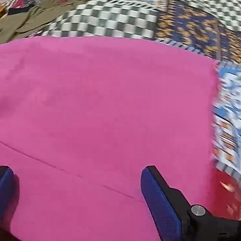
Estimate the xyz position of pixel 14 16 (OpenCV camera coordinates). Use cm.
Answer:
(-28.4, -29.9, 46.1)

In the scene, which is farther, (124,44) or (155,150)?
(124,44)

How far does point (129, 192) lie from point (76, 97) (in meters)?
0.084

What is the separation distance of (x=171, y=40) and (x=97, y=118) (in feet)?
0.695

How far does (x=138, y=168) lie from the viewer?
12.5 centimetres

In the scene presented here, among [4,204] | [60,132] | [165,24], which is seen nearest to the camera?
[4,204]

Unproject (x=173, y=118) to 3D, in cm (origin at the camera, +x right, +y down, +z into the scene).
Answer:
(4.2, -0.2, 15.8)

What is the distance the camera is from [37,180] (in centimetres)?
10.8

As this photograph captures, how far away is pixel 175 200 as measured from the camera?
0.086m

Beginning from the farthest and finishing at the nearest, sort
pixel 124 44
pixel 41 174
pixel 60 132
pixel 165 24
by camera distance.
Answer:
1. pixel 165 24
2. pixel 124 44
3. pixel 60 132
4. pixel 41 174

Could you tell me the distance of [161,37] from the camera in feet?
0.959

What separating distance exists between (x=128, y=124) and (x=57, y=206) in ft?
0.247

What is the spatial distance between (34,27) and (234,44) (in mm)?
405

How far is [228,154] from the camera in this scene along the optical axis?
0.524 feet

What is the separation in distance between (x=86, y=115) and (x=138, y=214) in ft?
0.260

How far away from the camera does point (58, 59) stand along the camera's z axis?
0.177 m

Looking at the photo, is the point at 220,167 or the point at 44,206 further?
the point at 220,167

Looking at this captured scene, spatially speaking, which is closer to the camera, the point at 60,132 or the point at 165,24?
the point at 60,132

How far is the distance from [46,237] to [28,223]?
13mm

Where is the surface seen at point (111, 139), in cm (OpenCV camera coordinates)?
(-0.6, 1.3, 13.7)

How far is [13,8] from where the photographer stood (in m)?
0.513

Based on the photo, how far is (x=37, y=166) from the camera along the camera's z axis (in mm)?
116

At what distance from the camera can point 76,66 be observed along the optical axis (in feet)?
0.575
